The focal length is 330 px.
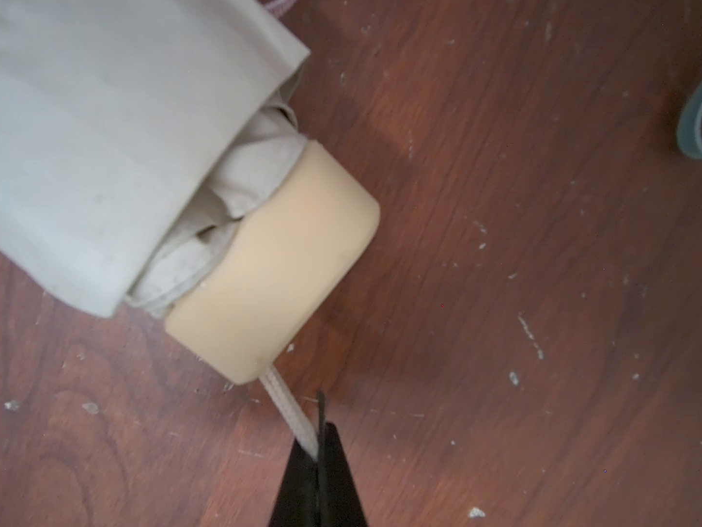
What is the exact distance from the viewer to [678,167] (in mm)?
113

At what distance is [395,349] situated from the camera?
113 mm

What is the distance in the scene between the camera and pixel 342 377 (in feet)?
0.370

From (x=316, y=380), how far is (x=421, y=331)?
0.039m

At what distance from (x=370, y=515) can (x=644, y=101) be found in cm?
16.1

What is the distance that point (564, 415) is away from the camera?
0.426ft

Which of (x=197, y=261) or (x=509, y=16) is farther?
(x=509, y=16)

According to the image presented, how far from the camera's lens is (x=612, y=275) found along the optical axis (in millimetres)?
119

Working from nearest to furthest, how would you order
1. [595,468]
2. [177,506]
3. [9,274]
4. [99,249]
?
[99,249], [9,274], [177,506], [595,468]

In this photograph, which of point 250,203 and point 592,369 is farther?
point 592,369

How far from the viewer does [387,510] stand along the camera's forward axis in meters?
0.129

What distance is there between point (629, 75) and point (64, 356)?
192 mm

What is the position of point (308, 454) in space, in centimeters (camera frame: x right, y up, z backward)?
(-1.1, -4.5, -8.2)

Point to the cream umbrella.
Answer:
[272, 269]

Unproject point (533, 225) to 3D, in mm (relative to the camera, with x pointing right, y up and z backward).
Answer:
(58, 11, -111)

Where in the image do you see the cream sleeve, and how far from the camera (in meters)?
[46,124], 0.048 meters

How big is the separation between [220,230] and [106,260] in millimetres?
20

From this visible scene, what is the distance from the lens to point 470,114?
99mm

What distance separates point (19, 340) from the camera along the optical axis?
3.74 inches
